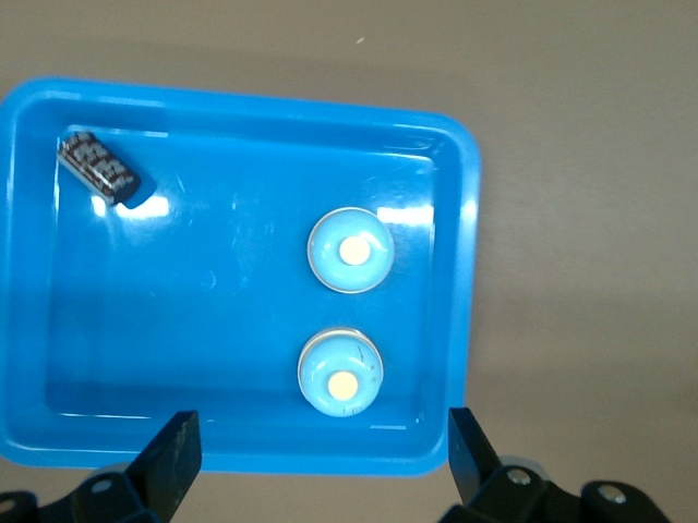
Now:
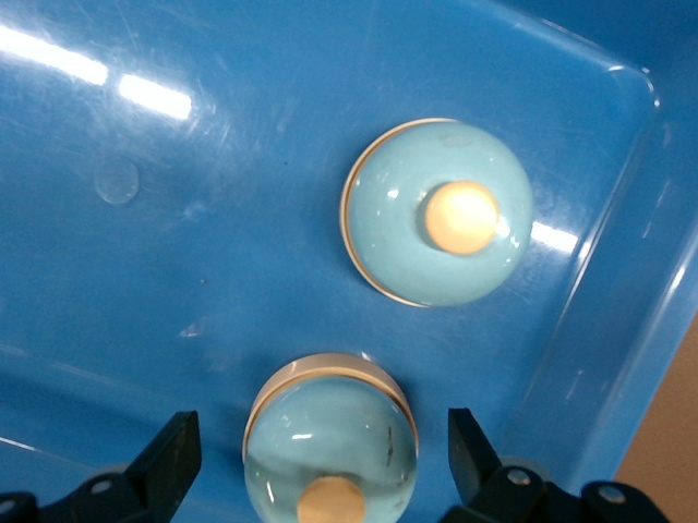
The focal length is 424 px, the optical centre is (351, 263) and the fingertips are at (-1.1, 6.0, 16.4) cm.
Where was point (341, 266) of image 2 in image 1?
[318, 286]
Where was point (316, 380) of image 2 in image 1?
[323, 339]
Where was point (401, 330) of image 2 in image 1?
[356, 307]
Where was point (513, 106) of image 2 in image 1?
[371, 189]
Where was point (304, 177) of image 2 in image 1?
[289, 251]
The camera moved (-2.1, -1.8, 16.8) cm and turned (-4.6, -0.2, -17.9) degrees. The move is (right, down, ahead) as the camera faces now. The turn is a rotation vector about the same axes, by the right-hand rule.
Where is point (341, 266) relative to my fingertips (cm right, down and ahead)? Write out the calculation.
In image 1: (318, 286)
Lens distortion: small
Corrected for the turn = (318, 286) rotated by (4.6, 0.2, 17.9) degrees = (319, 241)
Parallax in y = 241 − 266 = -25 px
Pixels from centre = 241 − 263 = -22 px
Depth = (focal length × move down − pixels from centre × move ahead) ÷ parallax = (424 × (-1.8) − (-22) × 16.8) ÷ (-25) = (-763.2 − (-369.6)) ÷ (-25) = -393.6 ÷ (-25) = 15.7 cm
Right of the camera = (x − centre x) × depth ÷ focal length = (341 − 351) × 15.7 ÷ 424 = -0.4 cm
Down from the camera = (y − centre y) × depth ÷ focal length = (266 − 263) × 15.7 ÷ 424 = 0.1 cm
Offset = (right, down, depth) − fingertips = (-0.4, 0.1, 15.7) − (-1.1, 6.0, 16.4) = (0.7, -5.9, -0.7) cm
If I closed now, would that point be between the fingertips? no
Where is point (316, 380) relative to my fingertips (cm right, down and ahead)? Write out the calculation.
In image 1: (323, 339)
Lens distortion: small
Corrected for the turn = (323, 339) rotated by (4.6, 0.2, 17.9) degrees = (308, 293)
Parallax in y = 293 − 380 = -87 px
Pixels from centre = 293 − 263 = 30 px
Depth = (focal length × move down − pixels from centre × move ahead) ÷ parallax = (424 × (-1.8) − 30 × 16.8) ÷ (-87) = (-763.2 − 504) ÷ (-87) = -1267.2 ÷ (-87) = 14.6 cm
Right of the camera = (x − centre x) × depth ÷ focal length = (316 − 351) × 14.6 ÷ 424 = -1.2 cm
Down from the camera = (y − centre y) × depth ÷ focal length = (380 − 263) × 14.6 ÷ 424 = 4.0 cm
Offset = (right, down, depth) − fingertips = (-1.2, 4.0, 14.6) − (-1.1, 6.0, 16.4) = (-0.1, -2.0, -1.8) cm
If I closed now, would that point be between the fingertips? no
